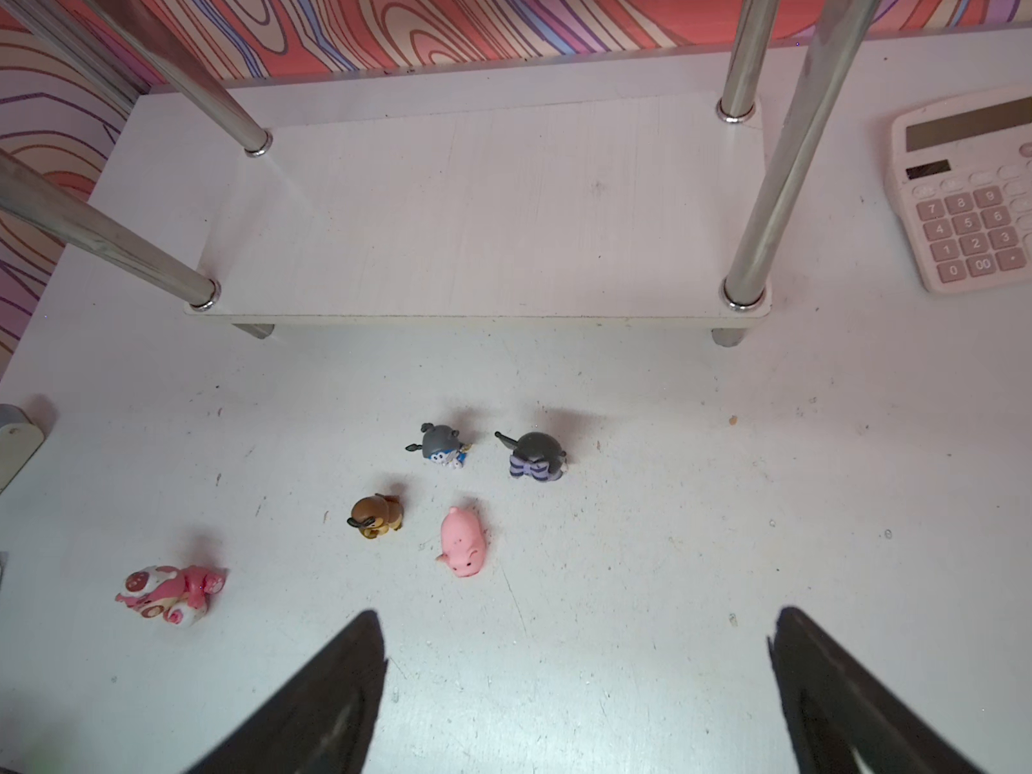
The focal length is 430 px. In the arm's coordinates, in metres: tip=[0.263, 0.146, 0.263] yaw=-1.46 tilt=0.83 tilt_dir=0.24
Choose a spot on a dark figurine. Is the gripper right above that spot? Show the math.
Dark figurine: pixel (538, 458)
Spot straight below the gripper: (623, 582)
Gap right in the image ≈ -0.058 m
Gap up in the image ≈ 0.079 m
Image right, in the arm's axes = (cos(yaw), sin(yaw)) = (cos(-1.46), sin(-1.46)) = (0.111, -0.994)
Image up, in the arm's axes = (-sin(yaw), cos(yaw)) = (0.994, 0.111)
Move = gap right × image right + gap up × image up = -0.058 × (0.111, -0.994) + 0.079 × (0.994, 0.111) = (0.072, 0.066) m
Target = tip + move = (0.263, 0.146) + (0.072, 0.066) = (0.335, 0.212) m
Length of the move = √(0.072² + 0.066²) = 0.098 m
Lined up (within 0.02 m)? 0.098 ≥ 0.02, so no
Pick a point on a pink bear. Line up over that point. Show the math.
Pink bear: pixel (168, 592)
Spot straight below the gripper: (623, 582)
Gap right in the image ≈ -0.354 m
Gap up in the image ≈ -0.012 m
Image right, in the arm's axes = (cos(yaw), sin(yaw)) = (cos(-1.46), sin(-1.46)) = (0.111, -0.994)
Image up, in the arm's axes = (-sin(yaw), cos(yaw)) = (0.994, 0.111)
Move = gap right × image right + gap up × image up = -0.354 × (0.111, -0.994) + (-0.012) × (0.994, 0.111) = (-0.051, 0.351) m
Target = tip + move = (0.263, 0.146) + (-0.051, 0.351) = (0.212, 0.497) m
Length of the move = √((-0.051)² + 0.351²) = 0.355 m
Lined up before the move (within 0.02 m)? 0.355 ≥ 0.02, so no
